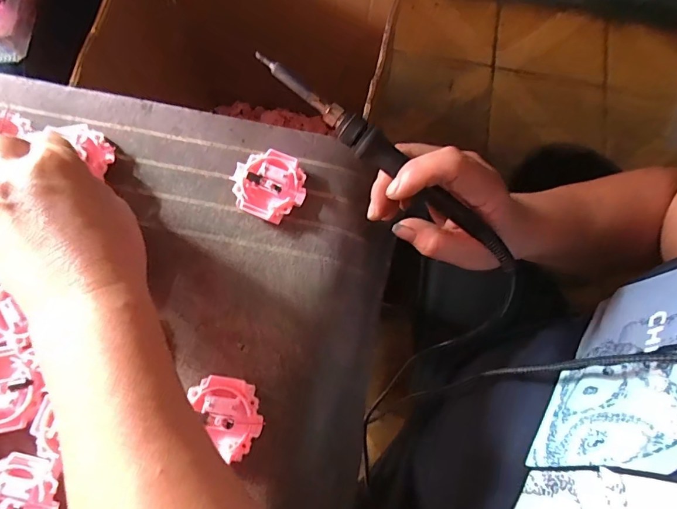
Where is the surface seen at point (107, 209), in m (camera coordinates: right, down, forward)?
(-0.129, -0.025, 0.243)

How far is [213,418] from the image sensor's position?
0.280 meters

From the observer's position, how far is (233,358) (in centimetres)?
30.3

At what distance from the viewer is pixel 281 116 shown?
0.975m

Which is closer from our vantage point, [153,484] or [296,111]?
[153,484]

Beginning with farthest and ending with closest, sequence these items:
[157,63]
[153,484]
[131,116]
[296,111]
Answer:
[296,111]
[157,63]
[131,116]
[153,484]

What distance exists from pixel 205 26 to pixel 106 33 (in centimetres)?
19.0

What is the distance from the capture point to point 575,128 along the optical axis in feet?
3.903

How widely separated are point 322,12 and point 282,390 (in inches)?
26.44

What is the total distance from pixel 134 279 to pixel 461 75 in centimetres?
112.6

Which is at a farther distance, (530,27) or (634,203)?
(530,27)

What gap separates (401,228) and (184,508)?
19.8 centimetres

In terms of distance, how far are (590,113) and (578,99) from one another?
0.164ft

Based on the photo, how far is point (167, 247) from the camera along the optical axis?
1.056ft

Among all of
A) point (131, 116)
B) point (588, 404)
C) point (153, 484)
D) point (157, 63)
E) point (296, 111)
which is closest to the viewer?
point (153, 484)

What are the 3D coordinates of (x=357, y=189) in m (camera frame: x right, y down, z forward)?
(0.015, -0.051, 0.345)

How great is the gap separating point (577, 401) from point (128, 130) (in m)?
0.388

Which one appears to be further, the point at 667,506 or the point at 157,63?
the point at 157,63

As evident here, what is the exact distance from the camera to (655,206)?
1.206 feet

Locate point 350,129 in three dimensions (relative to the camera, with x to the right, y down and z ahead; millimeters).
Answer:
(8, -78, 273)

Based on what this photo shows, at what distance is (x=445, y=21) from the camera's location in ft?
4.212

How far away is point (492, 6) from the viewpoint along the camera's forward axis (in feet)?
4.131

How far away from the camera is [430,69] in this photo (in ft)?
3.788
